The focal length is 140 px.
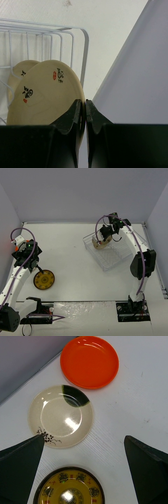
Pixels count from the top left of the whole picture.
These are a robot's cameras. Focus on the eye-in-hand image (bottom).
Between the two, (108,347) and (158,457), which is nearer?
(158,457)

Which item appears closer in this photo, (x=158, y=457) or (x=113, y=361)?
(x=158, y=457)

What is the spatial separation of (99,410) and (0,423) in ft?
0.776

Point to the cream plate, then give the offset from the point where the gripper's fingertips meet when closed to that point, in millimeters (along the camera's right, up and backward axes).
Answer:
(61, 415), offset (-55, 29, -183)

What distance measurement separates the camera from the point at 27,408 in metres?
0.334

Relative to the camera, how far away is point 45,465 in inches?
12.20

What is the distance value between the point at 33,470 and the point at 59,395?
241 millimetres

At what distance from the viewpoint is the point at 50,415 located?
1.085 feet

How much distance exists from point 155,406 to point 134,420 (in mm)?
72

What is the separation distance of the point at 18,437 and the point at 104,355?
0.302 metres

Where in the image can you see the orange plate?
[90, 361]

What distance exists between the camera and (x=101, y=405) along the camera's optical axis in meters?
0.346

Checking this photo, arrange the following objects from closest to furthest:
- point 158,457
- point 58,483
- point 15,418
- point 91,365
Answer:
point 158,457, point 58,483, point 15,418, point 91,365

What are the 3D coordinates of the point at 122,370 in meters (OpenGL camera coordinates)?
(0.104, 0.134, -0.369)

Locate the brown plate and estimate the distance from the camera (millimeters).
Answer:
(69, 488), 300 millimeters

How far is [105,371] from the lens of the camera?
35.9 centimetres

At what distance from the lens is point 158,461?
0.077 meters

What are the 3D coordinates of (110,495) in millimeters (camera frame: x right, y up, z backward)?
(59, -173, -304)

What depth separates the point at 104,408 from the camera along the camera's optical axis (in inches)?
13.58

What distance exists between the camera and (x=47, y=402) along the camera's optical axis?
0.335 m
